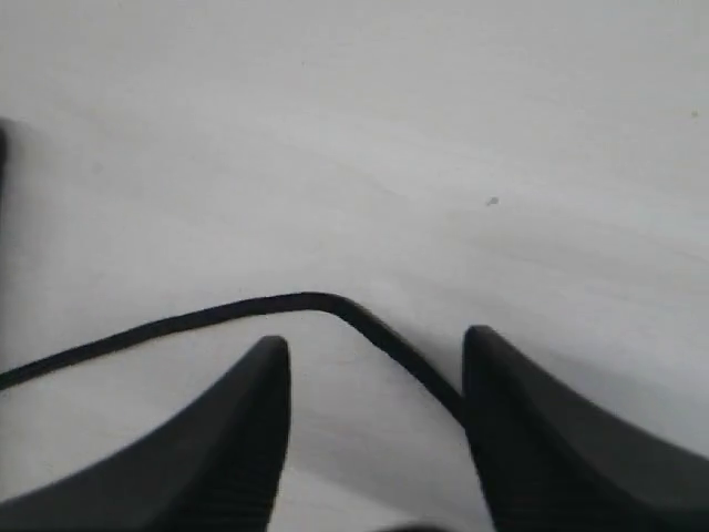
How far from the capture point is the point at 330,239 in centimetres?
21.8

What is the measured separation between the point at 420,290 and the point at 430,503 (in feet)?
0.26

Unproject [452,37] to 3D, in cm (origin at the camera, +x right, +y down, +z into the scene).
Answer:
(3.9, -8.1, 21.4)

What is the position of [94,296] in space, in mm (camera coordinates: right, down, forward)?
(-112, 22, 238)

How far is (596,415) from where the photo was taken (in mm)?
79

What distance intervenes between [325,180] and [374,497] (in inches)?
4.85

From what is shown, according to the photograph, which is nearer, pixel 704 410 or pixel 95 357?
pixel 704 410

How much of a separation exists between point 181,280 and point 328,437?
3.47 inches

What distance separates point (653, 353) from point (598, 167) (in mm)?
67

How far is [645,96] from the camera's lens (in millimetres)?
197

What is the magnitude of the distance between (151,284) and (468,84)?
15.3cm

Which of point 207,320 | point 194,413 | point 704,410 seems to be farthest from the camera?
point 207,320

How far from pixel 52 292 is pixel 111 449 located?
0.07m

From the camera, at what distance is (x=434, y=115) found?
21.3 cm

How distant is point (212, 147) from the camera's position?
0.23 m

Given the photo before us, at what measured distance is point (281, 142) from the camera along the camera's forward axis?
0.23 metres

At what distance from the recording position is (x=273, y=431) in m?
0.08

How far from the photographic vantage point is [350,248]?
0.708 ft

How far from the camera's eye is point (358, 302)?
214mm

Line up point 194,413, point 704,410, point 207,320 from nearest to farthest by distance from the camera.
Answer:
point 194,413 < point 704,410 < point 207,320

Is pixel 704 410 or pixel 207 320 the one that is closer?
pixel 704 410

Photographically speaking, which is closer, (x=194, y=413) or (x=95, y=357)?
(x=194, y=413)

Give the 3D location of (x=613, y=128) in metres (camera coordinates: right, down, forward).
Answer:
(0.094, -0.042, 0.199)
